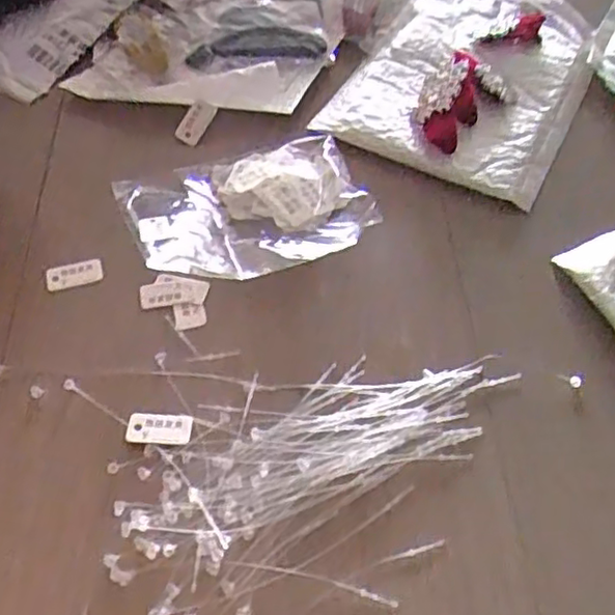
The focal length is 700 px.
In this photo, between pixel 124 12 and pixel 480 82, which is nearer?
pixel 480 82

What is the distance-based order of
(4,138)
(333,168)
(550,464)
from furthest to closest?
(4,138) → (333,168) → (550,464)

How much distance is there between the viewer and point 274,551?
0.253 metres

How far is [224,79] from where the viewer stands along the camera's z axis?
382 mm

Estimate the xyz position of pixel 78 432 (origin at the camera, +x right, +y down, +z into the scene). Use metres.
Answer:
(-0.091, 0.050, 0.280)

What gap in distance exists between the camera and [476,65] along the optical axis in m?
0.383

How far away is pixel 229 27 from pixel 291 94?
0.201 feet

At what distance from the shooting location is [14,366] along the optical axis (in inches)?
11.71

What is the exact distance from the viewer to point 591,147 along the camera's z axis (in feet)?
1.246

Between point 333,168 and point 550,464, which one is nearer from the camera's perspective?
point 550,464

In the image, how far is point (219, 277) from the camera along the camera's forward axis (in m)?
0.308

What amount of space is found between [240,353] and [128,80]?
7.66 inches

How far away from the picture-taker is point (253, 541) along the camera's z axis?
25.4cm

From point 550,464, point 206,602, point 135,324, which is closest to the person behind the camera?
point 206,602

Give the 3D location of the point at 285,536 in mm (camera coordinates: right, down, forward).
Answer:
(-8, 83, 256)

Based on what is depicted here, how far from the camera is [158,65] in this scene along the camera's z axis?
0.403 m

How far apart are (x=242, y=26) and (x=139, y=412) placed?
242 mm

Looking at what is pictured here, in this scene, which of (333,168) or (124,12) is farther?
(124,12)

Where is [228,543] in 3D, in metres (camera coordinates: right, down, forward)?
(-0.028, 0.084, 0.250)

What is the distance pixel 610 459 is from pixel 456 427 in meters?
0.062

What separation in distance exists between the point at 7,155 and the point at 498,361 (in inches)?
11.24

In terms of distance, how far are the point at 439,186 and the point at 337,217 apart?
6.0 centimetres

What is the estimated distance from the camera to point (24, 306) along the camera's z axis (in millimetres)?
321
